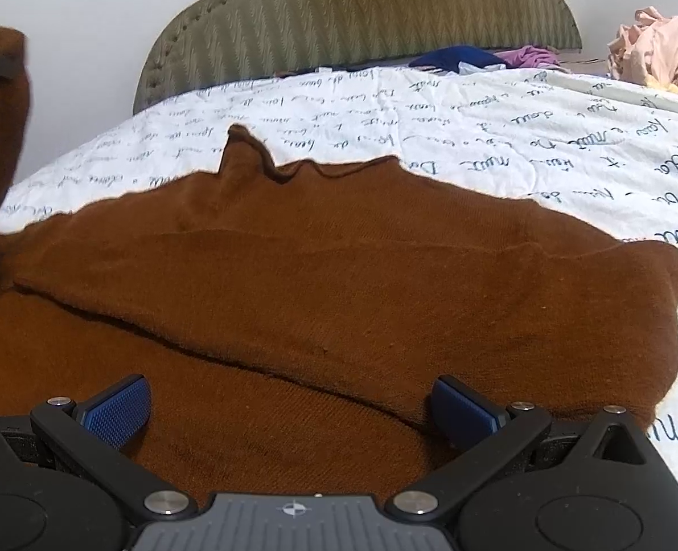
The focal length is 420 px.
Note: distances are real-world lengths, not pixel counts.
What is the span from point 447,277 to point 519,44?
189.7 cm

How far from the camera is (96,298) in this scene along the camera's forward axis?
202 mm

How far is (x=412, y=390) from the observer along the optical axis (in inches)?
5.54

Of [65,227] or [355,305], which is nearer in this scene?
[355,305]

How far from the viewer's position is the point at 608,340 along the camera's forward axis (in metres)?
0.14

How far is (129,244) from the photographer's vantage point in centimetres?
25.4

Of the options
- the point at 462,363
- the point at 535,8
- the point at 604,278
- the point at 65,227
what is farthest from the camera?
the point at 535,8

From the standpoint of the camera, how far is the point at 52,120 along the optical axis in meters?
0.98

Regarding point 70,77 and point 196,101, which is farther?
point 70,77

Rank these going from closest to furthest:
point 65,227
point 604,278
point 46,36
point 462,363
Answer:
point 462,363 < point 604,278 < point 65,227 < point 46,36

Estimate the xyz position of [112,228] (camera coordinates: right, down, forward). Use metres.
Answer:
(-0.166, -0.036, 0.282)

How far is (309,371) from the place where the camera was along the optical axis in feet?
0.51

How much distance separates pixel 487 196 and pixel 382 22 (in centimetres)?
129.6

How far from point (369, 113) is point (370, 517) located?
1.621ft

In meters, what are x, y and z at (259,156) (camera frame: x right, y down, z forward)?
(-0.063, -0.095, 0.330)

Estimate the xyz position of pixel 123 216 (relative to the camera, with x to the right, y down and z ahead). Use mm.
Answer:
(-165, -46, 297)

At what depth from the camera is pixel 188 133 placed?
0.50m

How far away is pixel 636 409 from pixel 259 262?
7.18 inches

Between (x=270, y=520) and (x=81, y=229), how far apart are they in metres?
0.31

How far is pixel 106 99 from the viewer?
1.04m

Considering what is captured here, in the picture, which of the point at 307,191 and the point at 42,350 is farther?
the point at 307,191

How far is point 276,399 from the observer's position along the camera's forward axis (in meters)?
0.15

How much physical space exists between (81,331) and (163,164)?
0.908ft
